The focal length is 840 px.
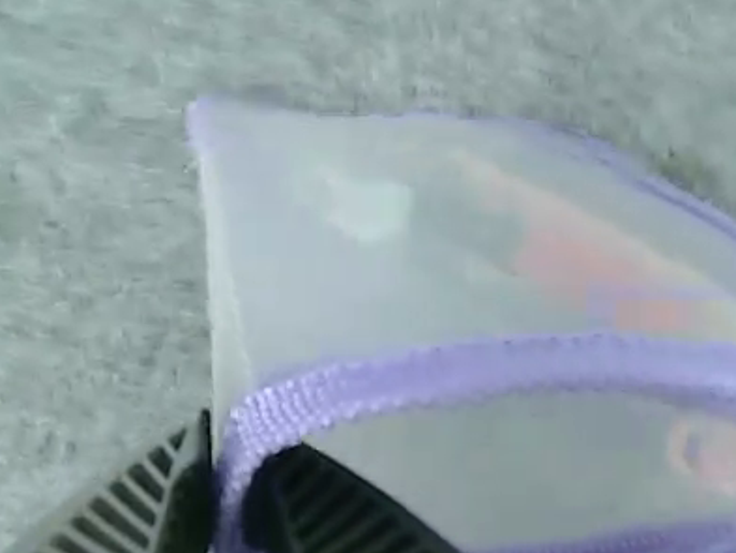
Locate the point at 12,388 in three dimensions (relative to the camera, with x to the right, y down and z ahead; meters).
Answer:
(-0.119, 0.038, 0.274)

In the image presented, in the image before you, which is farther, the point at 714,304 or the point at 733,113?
the point at 733,113

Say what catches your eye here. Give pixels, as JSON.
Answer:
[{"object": "pouch", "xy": [495, 340]}]

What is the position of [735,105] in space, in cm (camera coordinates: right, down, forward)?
(13.6, -6.3, 33.5)

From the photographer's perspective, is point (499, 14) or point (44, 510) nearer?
point (44, 510)

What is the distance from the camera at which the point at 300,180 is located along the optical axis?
11.20 inches

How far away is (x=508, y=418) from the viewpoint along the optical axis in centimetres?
28.9

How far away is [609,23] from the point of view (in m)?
0.331

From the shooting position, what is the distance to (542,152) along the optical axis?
1.021ft

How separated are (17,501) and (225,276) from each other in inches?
4.00

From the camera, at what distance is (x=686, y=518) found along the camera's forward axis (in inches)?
11.61

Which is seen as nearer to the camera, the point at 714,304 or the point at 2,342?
the point at 2,342

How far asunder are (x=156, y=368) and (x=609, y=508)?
160mm

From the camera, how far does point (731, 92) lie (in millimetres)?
336

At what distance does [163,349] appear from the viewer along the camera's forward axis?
0.935 ft

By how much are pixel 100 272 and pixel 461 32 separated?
15.8 centimetres

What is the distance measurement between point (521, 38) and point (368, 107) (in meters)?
0.065

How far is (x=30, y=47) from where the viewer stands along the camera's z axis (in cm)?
29.0
